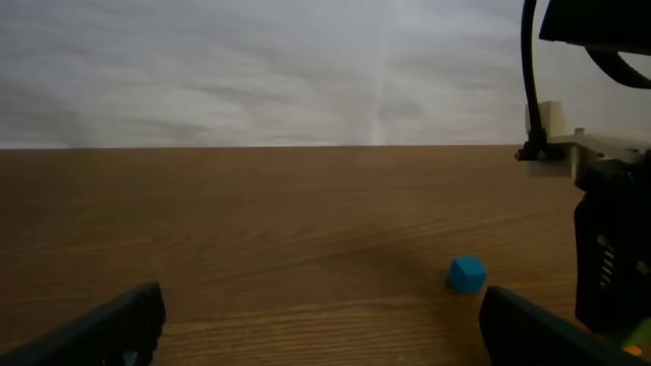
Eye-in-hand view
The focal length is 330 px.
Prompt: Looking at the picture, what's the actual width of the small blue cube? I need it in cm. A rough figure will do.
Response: roughly 4 centimetres

